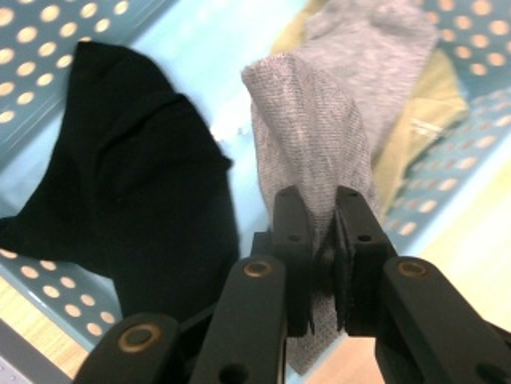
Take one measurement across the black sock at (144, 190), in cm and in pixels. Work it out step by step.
Physical size: about 12.1 cm
Endpoints: (54, 146), (237, 236)
Size in pixels = sqrt((237 - 54)^2 + (236 - 146)^2) = 204 px
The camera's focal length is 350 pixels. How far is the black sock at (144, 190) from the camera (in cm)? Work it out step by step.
Depth = focal length * physical size / size in pixels = 350 * 12.1 / 204 = 20.8 cm
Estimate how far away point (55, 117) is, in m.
0.21
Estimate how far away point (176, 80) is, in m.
0.22
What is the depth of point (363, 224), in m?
0.09
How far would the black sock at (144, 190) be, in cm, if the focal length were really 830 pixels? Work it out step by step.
Depth = focal length * physical size / size in pixels = 830 * 12.1 / 204 = 49.2 cm
